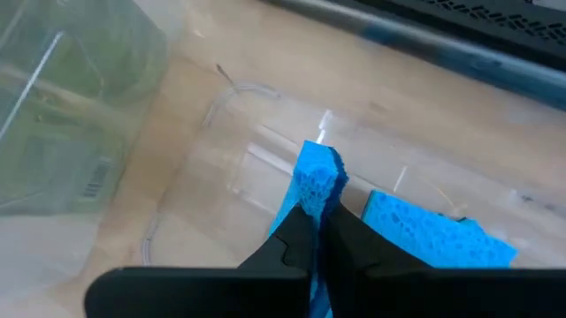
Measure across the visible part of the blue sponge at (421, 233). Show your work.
True span ≈ 6.1 cm
Opposite edges: (363, 216), (510, 260)
Apparent span = √((510 - 363)² + (260 - 216)²) = 153 px
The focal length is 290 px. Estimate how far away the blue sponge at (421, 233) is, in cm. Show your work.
Depth = focal length · true span / apparent span = 290 · 6.1 / 153 = 11.6 cm
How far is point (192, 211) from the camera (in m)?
0.185
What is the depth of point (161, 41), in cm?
20.0
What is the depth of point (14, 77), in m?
0.112
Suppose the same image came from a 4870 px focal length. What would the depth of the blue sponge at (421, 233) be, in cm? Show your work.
Depth = focal length · true span / apparent span = 4870 · 6.1 / 153 = 194.2 cm
